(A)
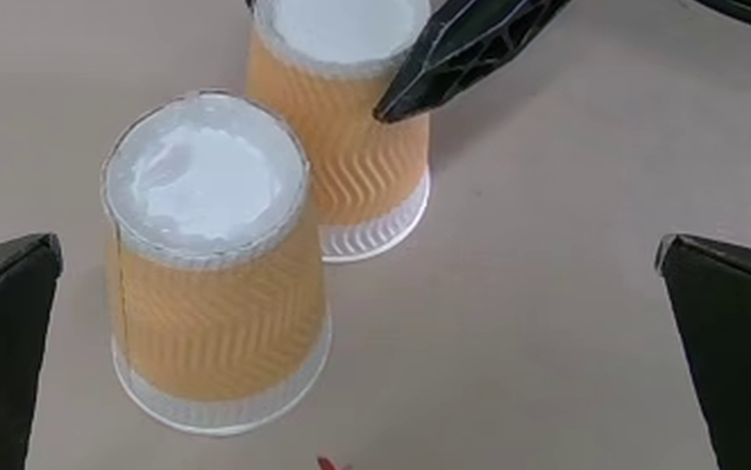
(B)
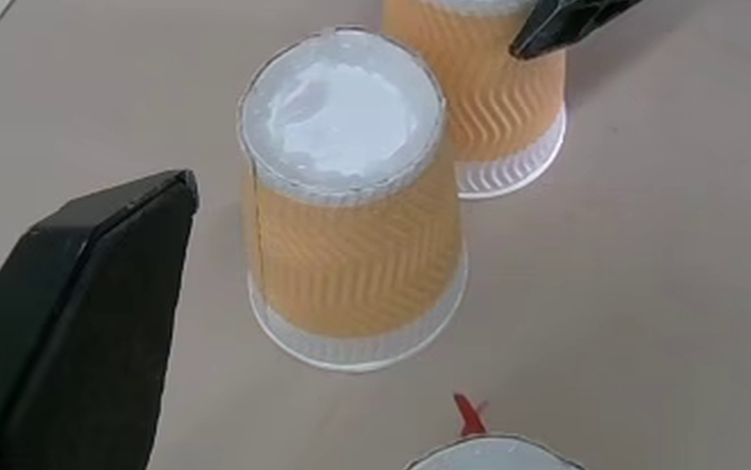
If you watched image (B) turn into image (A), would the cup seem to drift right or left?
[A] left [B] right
A
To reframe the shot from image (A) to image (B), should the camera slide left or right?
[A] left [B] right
A
